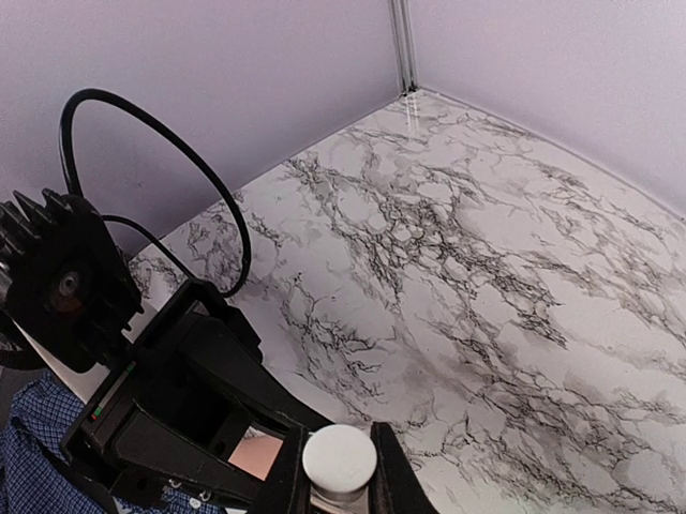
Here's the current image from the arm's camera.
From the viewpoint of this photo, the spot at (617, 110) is 0.431m away.
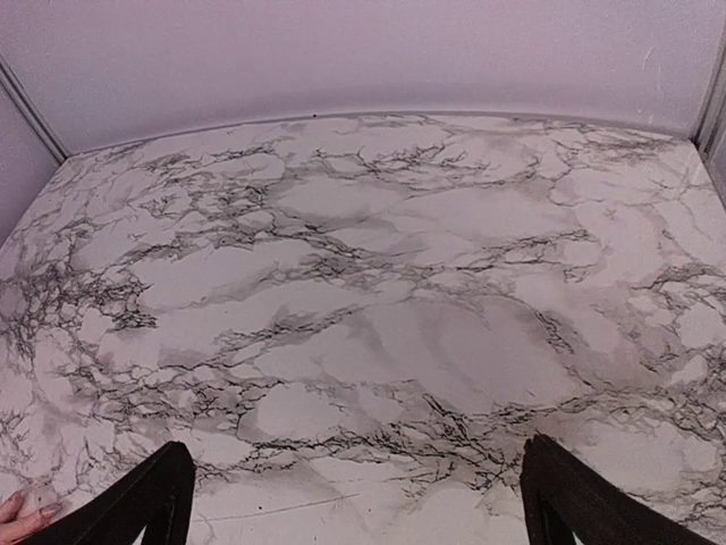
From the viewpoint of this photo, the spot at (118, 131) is 0.632m away.
